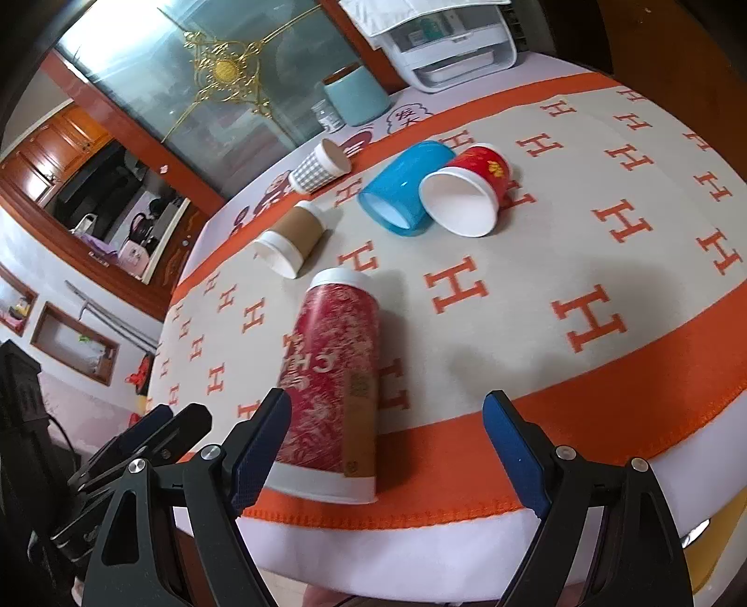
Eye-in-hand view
width across the tall red patterned cup seen at 325,460 = 7.0 centimeters.
nearest to cam (the brown paper cup seen at 284,245|the small red cup seen at 462,194) = The small red cup.
depth order the tall red patterned cup seen at 325,460 vs the blue cup seen at 390,199 - farther = The blue cup.
